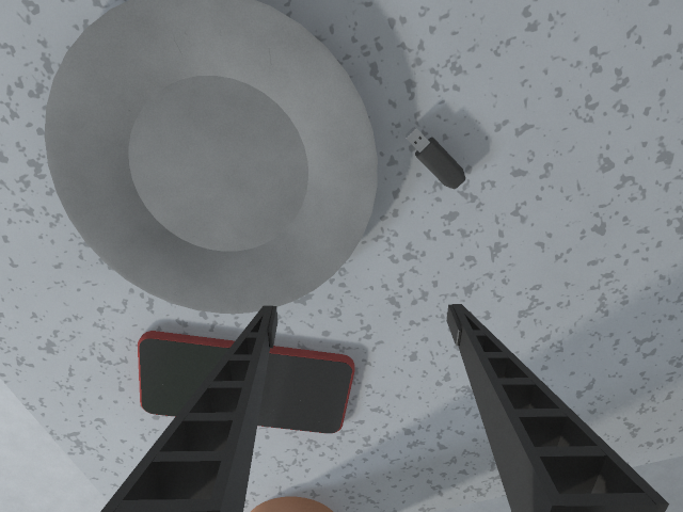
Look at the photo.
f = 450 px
what depth is the phone at (x=289, y=386) at
Answer: 33.6 cm
Compute the norm of the vector from point (x=252, y=294) to point (x=38, y=473).
Answer: 168.2 cm
I want to know how far the plate at (x=211, y=152) is from the camera.
Answer: 26.3 cm
The plug at (x=437, y=159) — depth?
Answer: 25.8 cm
At what distance from the camera does point (x=252, y=294) appear?
Answer: 29.5 cm
Need depth of point (x=38, y=473) from the camera.
Answer: 149.6 cm
I'd like to know how much farther point (x=378, y=260) is than point (x=206, y=88) from where the camera is.
Answer: 5.2 cm
